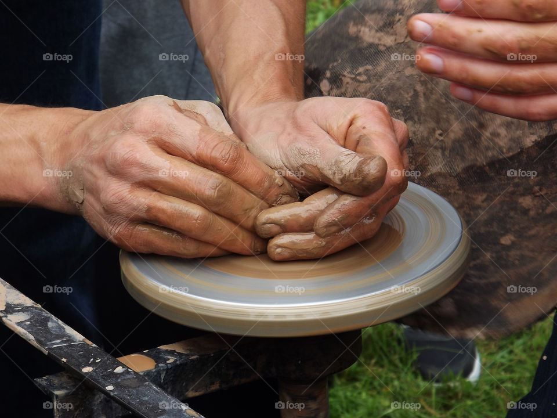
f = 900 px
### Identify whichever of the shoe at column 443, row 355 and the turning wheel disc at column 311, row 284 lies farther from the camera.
the shoe

